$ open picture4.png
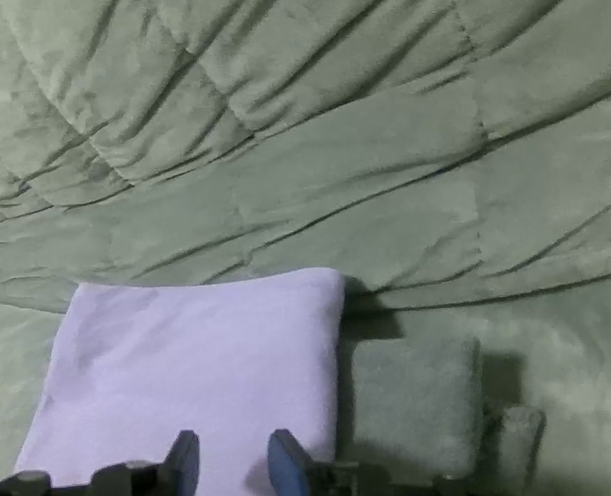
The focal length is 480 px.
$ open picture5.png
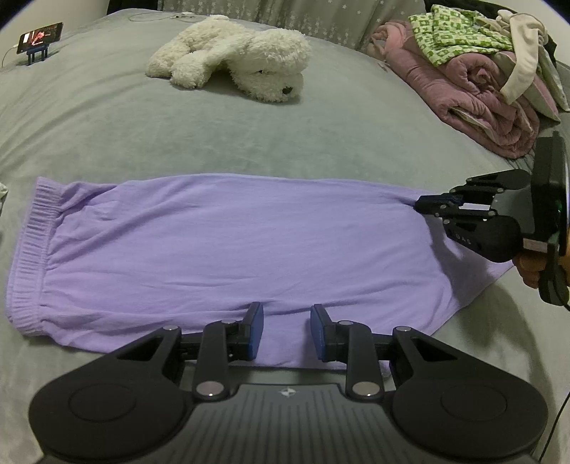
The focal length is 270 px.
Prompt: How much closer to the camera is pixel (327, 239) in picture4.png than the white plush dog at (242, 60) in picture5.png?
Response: 5.9 centimetres.

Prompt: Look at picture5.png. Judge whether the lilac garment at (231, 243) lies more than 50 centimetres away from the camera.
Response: No.

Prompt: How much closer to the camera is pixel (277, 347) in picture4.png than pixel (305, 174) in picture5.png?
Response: 6.4 centimetres.

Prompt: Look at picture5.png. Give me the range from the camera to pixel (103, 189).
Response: Roughly 17.0 centimetres.

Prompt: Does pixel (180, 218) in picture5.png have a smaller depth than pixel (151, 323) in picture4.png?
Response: Yes.

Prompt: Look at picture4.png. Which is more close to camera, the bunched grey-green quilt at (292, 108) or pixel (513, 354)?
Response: Pixel (513, 354).

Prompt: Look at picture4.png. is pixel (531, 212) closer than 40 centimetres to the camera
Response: Yes.

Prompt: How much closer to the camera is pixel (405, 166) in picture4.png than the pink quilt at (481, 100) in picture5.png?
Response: 40.0 centimetres.

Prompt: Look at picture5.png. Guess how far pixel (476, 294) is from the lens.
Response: Roughly 24.6 centimetres.

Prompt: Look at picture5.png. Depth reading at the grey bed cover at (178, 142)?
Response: Roughly 24.8 centimetres.

